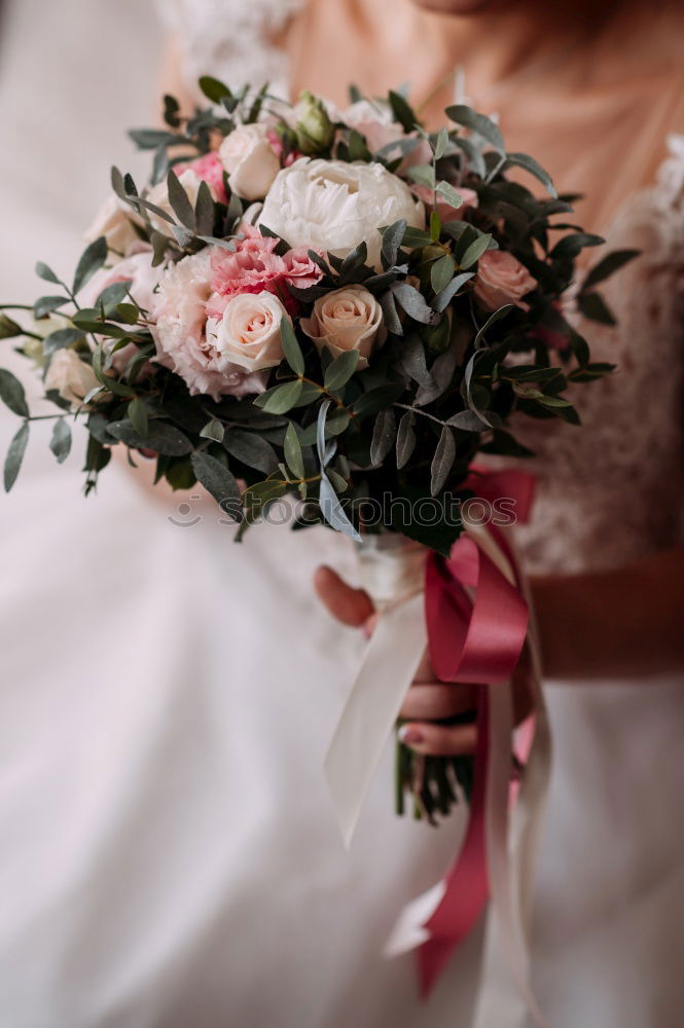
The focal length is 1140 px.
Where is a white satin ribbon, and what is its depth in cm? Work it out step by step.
Location: (380, 671)
Endpoints: (346, 844), (404, 539)
Apparent size = √((404 - 346)² + (844 - 539)²) = 310 px
Physical size ≈ 18.2 cm
Distance = focal length × physical size / apparent size = 1140 × 18.2 / 310 = 66.9 cm
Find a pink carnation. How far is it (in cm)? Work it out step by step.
Location: (192, 332)
Endpoints: (171, 265), (220, 397)
Apparent size = √((220 - 171)² + (397 - 265)²) = 141 px
Physical size ≈ 6.5 cm
Distance = focal length × physical size / apparent size = 1140 × 6.5 / 141 = 52.6 cm
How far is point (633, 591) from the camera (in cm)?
80.6
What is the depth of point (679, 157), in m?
0.77
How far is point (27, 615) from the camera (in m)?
0.79
